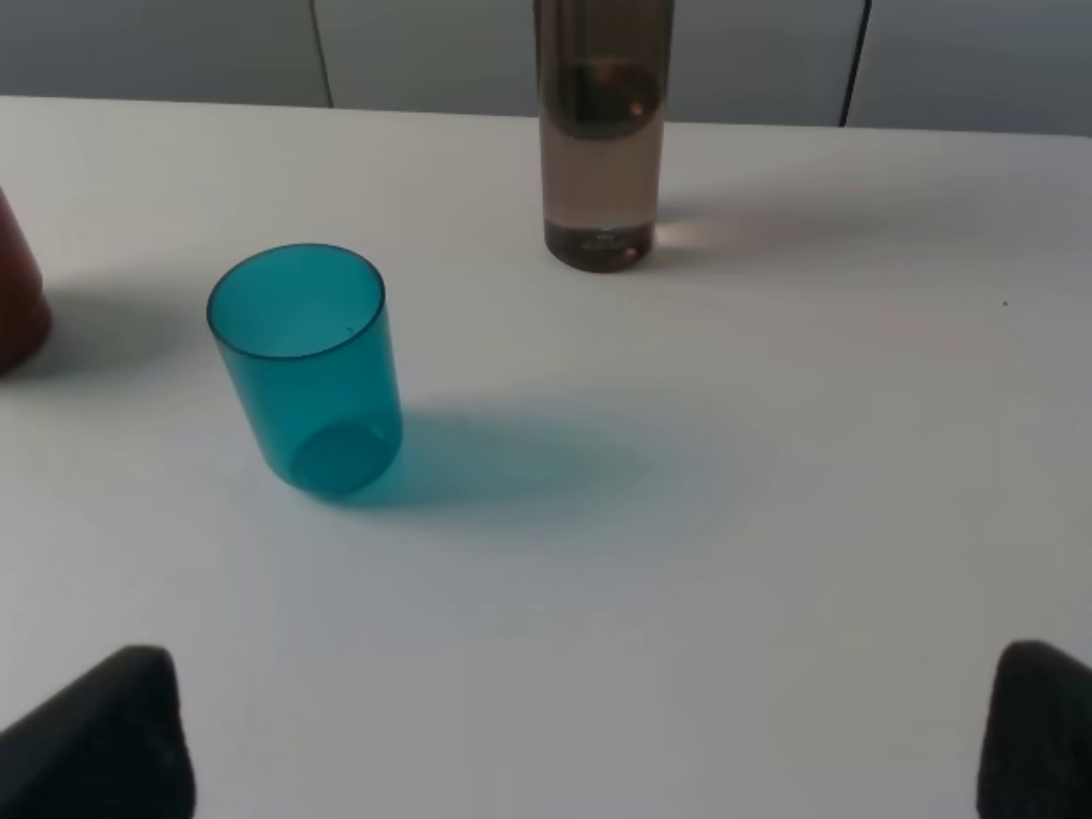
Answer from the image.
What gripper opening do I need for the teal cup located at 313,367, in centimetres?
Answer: 6 cm
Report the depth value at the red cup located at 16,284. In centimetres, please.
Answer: 50 cm
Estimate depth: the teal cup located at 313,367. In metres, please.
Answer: 0.40 m
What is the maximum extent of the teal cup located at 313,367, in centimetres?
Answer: 11 cm
